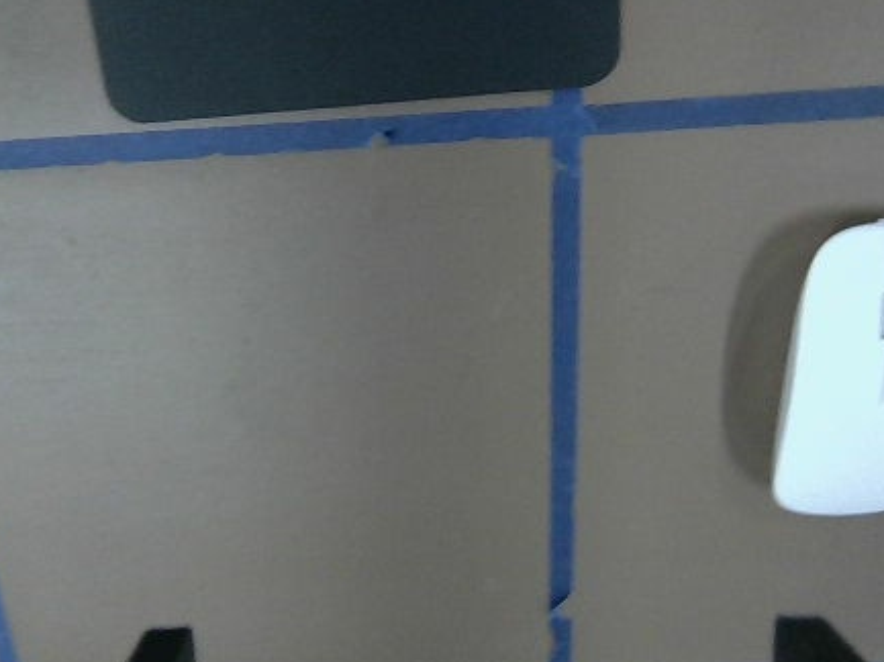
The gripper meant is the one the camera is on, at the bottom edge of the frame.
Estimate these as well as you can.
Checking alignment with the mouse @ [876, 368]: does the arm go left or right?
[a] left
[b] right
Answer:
b
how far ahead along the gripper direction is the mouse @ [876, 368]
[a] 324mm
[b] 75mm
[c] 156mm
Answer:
c
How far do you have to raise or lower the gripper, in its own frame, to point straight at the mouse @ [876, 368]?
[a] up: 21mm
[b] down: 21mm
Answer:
a
